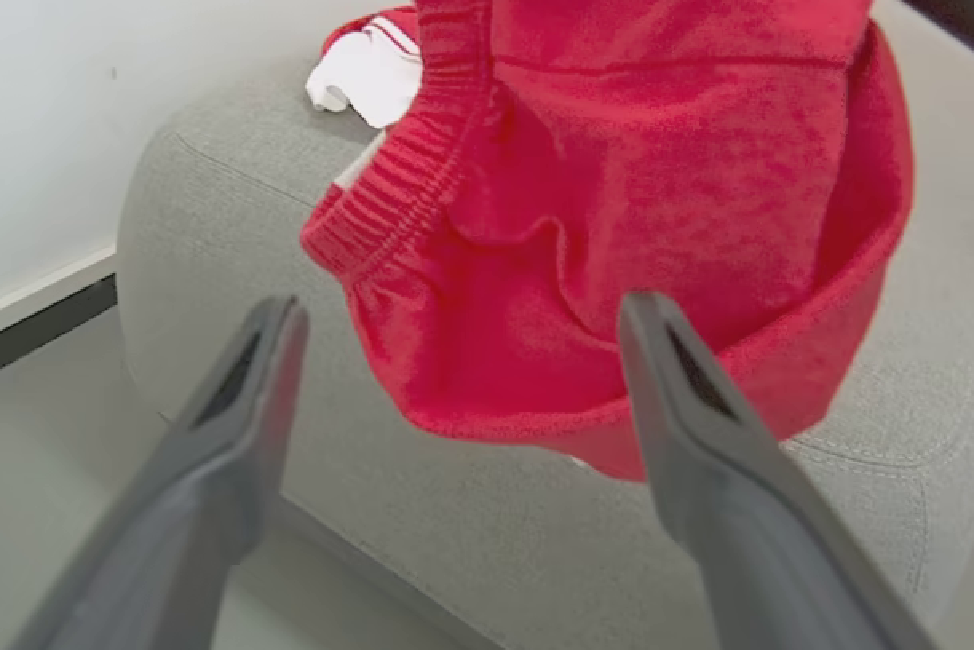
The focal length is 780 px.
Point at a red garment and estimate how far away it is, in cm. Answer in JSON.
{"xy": [653, 142], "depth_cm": 13.3}
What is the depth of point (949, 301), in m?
0.449
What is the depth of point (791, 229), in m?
0.135
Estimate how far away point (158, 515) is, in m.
0.073
